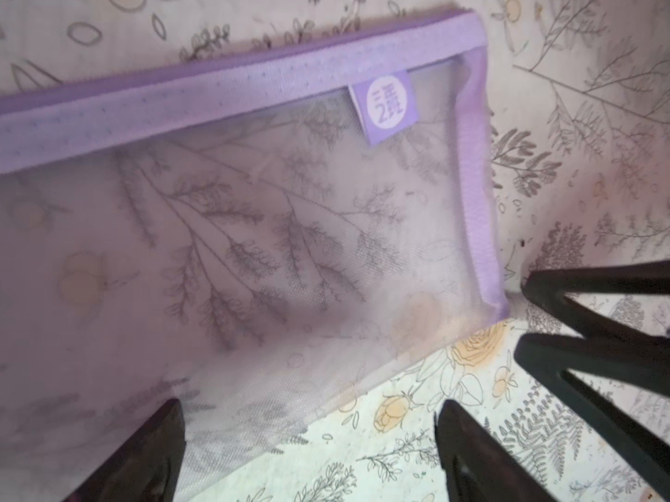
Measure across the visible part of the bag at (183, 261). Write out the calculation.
True size ~ 11.8 cm
Endpoints: (147, 71), (224, 474)
Size in the image = sqrt((224 - 147)**2 + (474 - 71)**2) = 410 px
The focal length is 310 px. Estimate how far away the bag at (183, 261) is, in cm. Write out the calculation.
Depth = focal length * true size / size in the image = 310 * 11.8 / 410 = 8.9 cm
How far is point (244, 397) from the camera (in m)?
0.10
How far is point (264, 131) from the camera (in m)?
0.09
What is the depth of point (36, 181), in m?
0.07
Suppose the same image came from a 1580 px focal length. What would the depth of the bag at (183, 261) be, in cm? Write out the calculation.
Depth = focal length * true size / size in the image = 1580 * 11.8 / 410 = 45.5 cm
